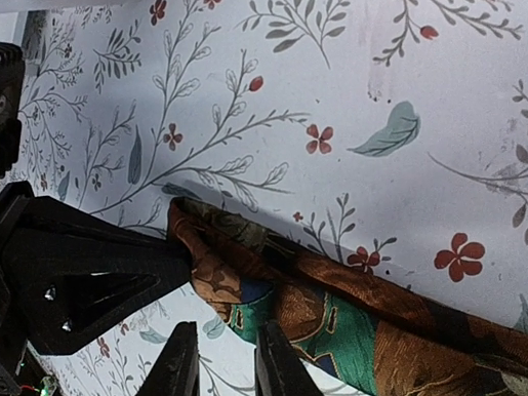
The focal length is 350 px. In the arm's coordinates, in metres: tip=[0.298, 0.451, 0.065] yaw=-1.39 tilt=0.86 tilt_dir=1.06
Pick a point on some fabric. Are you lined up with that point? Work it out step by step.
Fabric: pixel (397, 345)
Where the gripper would land if it went straight down: (296, 298)
Gap right in the image ≈ 0.041 m
Gap up in the image ≈ -0.011 m
Image right, in the arm's axes = (cos(yaw), sin(yaw)) = (cos(-1.39), sin(-1.39)) = (0.180, -0.984)
Image up, in the arm's axes = (-sin(yaw), cos(yaw)) = (0.984, 0.180)
Move = gap right × image right + gap up × image up = 0.041 × (0.180, -0.984) + (-0.011) × (0.984, 0.180) = (-0.003, -0.042) m
Target = tip + move = (0.298, 0.451) + (-0.003, -0.042) = (0.295, 0.409) m
Length of the move = √((-0.003)² + (-0.042)²) = 0.042 m
Lined up (within 0.02 m)? 0.042 ≥ 0.02, so no
